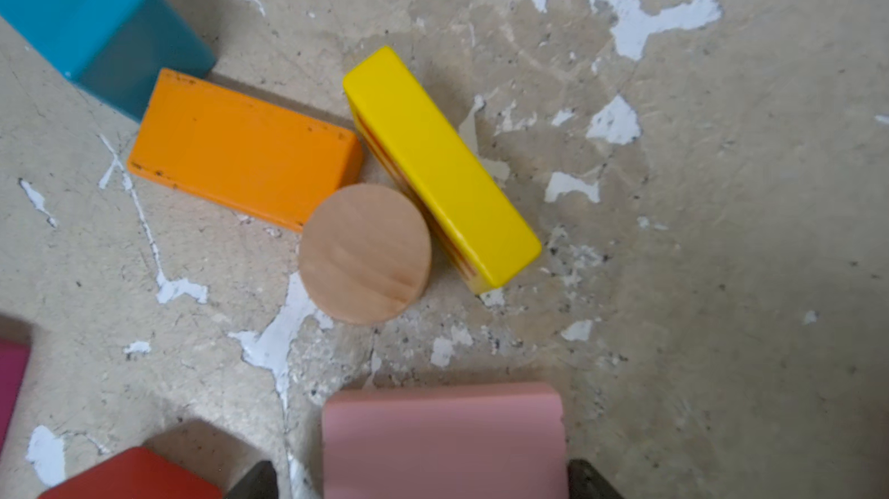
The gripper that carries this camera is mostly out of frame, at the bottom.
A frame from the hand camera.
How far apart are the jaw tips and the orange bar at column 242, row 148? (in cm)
9.4 cm
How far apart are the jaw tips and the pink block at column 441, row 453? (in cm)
1.0 cm
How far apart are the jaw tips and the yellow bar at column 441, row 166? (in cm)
7.3 cm
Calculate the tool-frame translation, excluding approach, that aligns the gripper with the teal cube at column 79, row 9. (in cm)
left 8.0 cm and up 9.8 cm
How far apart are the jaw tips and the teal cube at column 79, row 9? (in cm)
13.5 cm
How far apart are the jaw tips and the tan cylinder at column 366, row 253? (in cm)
5.5 cm
